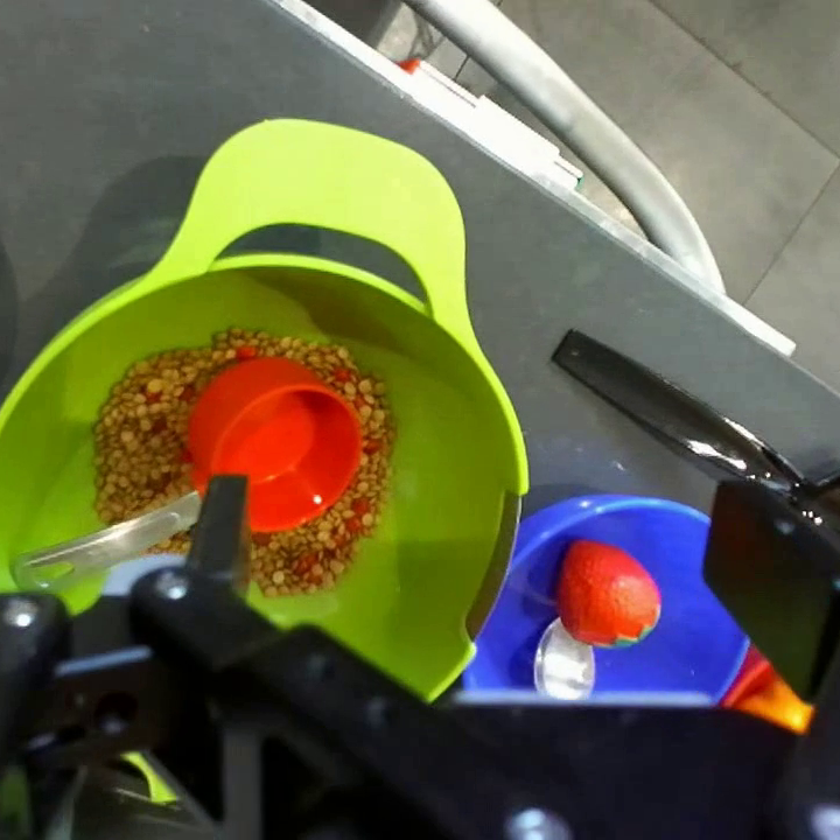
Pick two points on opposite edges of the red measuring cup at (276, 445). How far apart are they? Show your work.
Actual size ≈ 6.9 cm
Edges: (203, 390), (341, 494)
Size in the image = sqrt((341 - 203)^2 + (494 - 390)^2) = 173 px
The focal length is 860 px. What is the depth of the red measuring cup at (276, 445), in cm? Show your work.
Depth = focal length * actual size / size in the image = 860 * 6.9 / 173 = 34.3 cm
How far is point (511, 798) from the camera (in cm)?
7.1
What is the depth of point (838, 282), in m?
1.438
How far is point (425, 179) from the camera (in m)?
0.268
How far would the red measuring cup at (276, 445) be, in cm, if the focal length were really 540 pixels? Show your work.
Depth = focal length * actual size / size in the image = 540 * 6.9 / 173 = 21.5 cm
